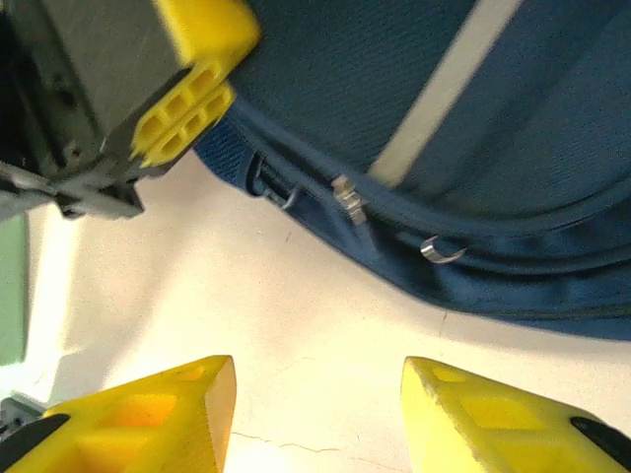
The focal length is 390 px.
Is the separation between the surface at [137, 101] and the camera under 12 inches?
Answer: yes
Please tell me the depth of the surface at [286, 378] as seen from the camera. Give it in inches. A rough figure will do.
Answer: about 11 inches
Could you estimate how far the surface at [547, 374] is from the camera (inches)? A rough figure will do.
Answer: about 8 inches
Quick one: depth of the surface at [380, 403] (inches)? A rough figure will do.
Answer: about 10 inches
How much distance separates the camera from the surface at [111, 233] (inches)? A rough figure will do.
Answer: about 15 inches
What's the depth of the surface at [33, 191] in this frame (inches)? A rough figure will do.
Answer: about 5 inches
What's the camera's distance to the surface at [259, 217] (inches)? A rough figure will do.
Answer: about 11 inches
